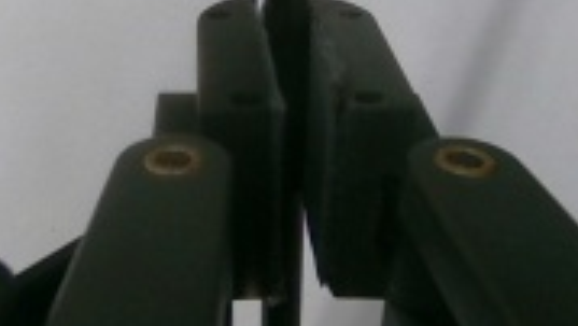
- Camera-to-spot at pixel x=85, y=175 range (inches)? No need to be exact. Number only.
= 7
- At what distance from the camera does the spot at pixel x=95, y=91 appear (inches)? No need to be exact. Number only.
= 7
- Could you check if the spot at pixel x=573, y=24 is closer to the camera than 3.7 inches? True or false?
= False.
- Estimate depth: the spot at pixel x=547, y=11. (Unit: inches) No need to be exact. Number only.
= 7
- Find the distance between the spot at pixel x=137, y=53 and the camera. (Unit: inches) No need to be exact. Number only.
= 7
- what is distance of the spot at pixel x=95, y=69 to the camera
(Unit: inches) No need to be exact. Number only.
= 7
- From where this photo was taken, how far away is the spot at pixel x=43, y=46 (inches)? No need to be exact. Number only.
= 7
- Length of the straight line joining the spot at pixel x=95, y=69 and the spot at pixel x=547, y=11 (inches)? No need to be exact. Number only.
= 4
